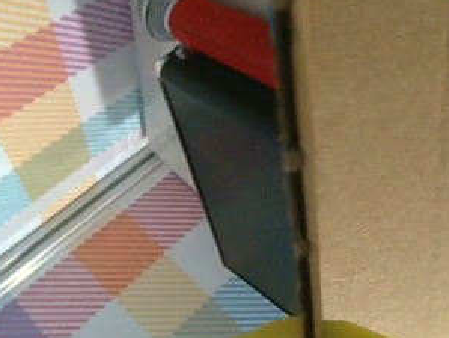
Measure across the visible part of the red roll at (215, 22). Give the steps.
Real size ≈ 4.0 cm
Endpoints: (203, 53), (224, 3)
Apparent size = √((224 − 203)² + (53 − 3)²) = 54 px
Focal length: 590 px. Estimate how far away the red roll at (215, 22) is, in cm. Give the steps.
Depth = focal length × real size ÷ apparent size = 590 × 4.0 ÷ 54 = 43.7 cm
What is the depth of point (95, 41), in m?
0.601
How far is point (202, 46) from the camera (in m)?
0.441
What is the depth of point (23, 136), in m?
0.617
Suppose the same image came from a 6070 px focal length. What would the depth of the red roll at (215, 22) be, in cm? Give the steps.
Depth = focal length × real size ÷ apparent size = 6070 × 4.0 ÷ 54 = 449.6 cm
